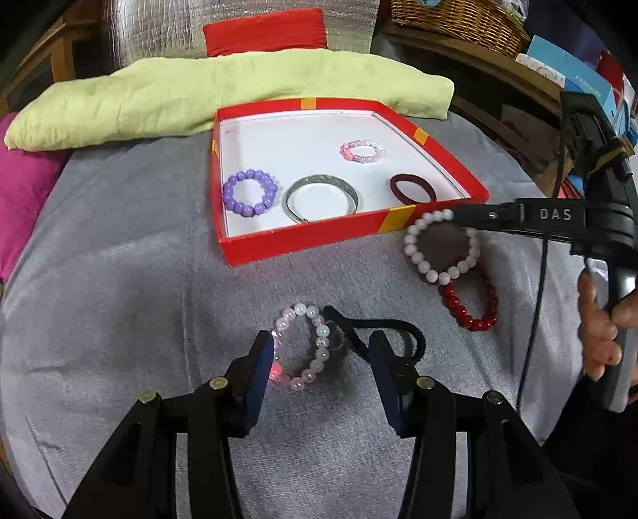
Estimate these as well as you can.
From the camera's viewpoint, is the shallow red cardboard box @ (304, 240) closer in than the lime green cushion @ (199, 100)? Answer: yep
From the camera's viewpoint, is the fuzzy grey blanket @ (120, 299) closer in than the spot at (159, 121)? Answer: yep
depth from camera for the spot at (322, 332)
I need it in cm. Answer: About 14.8 centimetres from the camera.
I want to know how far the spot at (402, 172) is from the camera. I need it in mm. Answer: Its depth is about 248 millimetres.
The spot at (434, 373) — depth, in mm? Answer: I'd estimate 138 millimetres.
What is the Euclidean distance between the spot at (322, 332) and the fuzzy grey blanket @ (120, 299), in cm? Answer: Around 16.0 centimetres, point to point.
